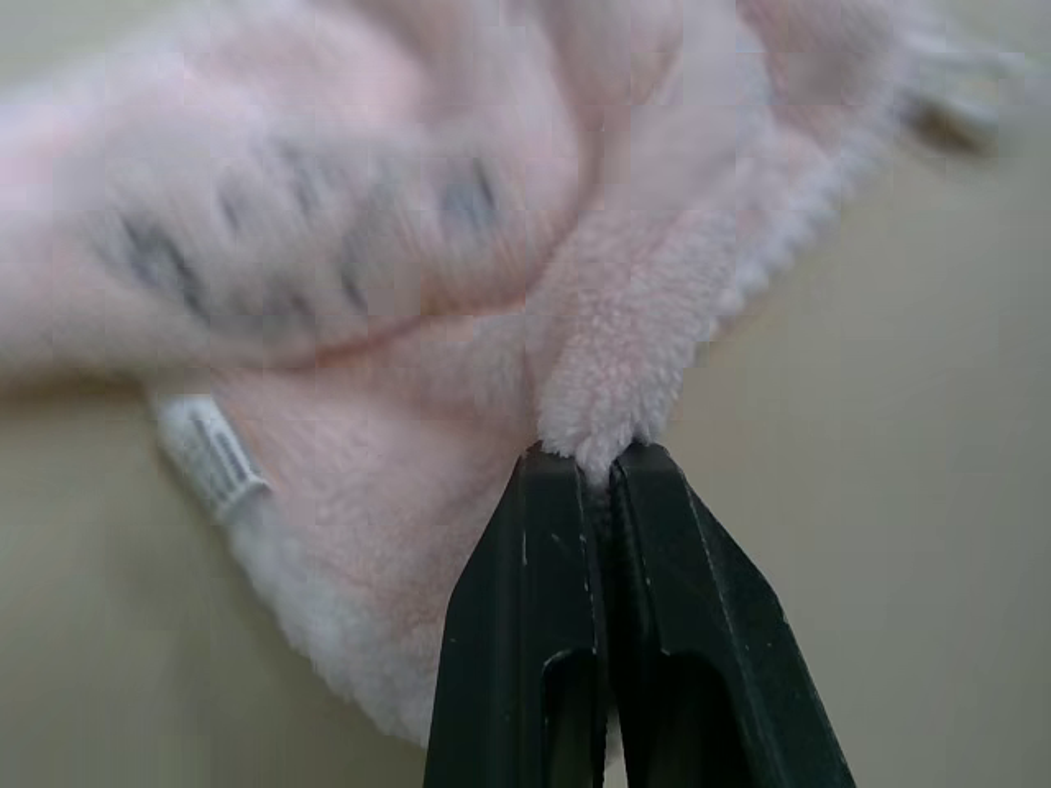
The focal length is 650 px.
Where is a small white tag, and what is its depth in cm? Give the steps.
Pixel: (209, 450)
Edges: (177, 471), (233, 434)
Size in the image = sqrt((233 - 177)^2 + (471 - 434)^2) = 67 px
Physical size ≈ 1.2 cm
Depth = focal length * physical size / size in the image = 650 * 1.2 / 67 = 11.6 cm
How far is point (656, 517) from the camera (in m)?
0.070
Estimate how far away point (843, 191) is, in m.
0.128
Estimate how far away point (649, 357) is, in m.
0.091
